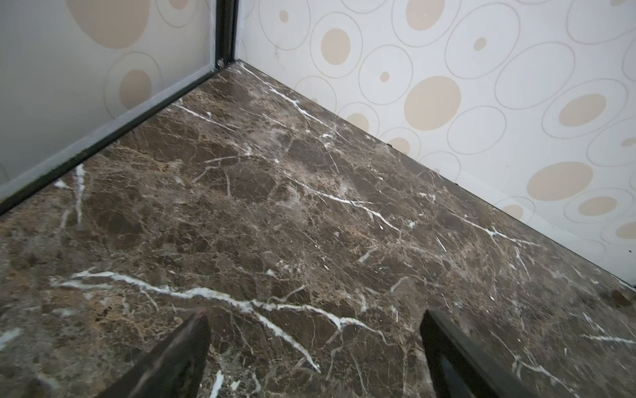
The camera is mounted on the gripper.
how much further is point (577, 190) than point (84, 175) from the cam
Give it in inches.
Answer:
Approx. 10.3 inches
Range to point (399, 116) in inches?
Answer:
Approx. 19.3 inches
How far away from the viewer does point (237, 197) sit in inches?
Answer:
Approx. 11.1 inches
Point (143, 207) from point (399, 116), distance in inches?
Answer:
Approx. 18.9 inches
nearer the camera? point (143, 207) or point (496, 44)
Answer:
Point (143, 207)
Estimate the distance from the camera to point (200, 61). Give it in inches.
Answer:
Approx. 17.6 inches
